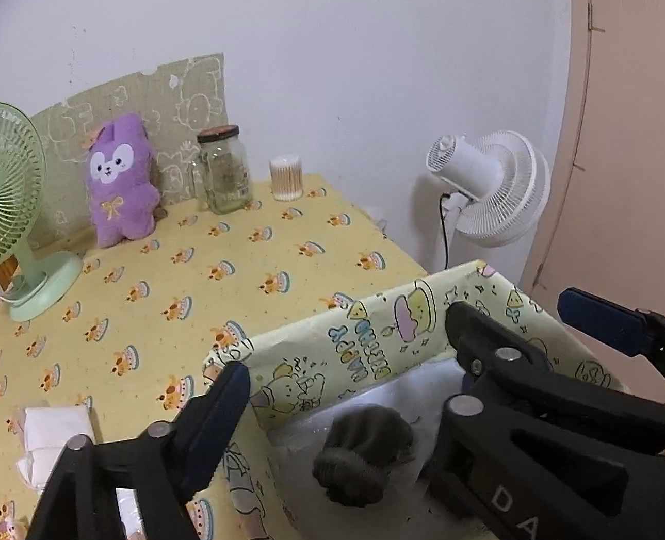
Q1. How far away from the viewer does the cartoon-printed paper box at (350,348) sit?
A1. 18.6 centimetres

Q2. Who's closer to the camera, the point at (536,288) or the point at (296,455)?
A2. The point at (296,455)

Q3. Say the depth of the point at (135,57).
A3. 39.0 centimetres

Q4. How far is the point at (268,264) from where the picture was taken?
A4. 39.0 centimetres

